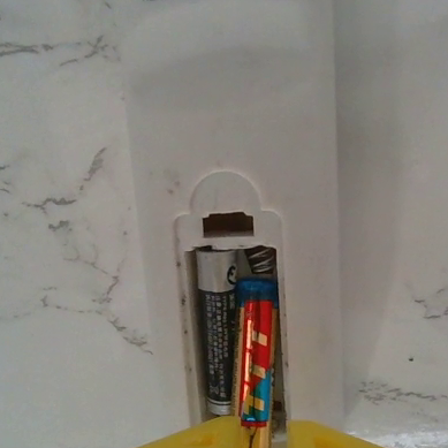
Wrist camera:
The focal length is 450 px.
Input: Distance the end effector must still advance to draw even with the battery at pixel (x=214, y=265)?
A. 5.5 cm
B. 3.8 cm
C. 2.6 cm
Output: C
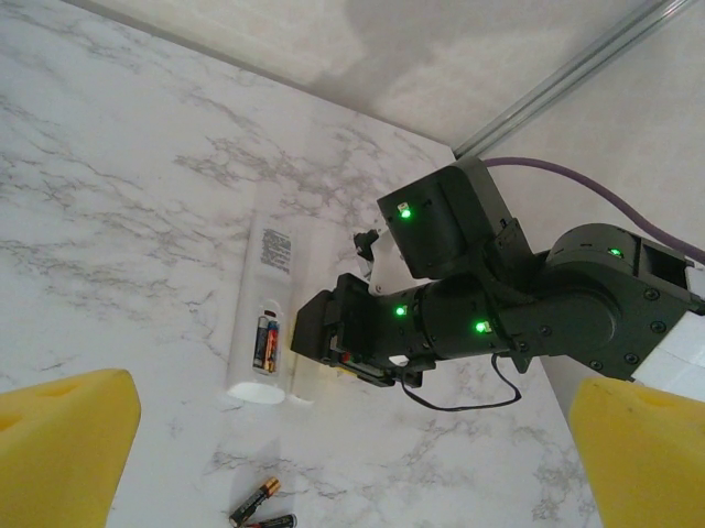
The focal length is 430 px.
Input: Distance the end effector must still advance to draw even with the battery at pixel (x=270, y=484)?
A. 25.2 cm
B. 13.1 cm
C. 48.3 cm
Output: B
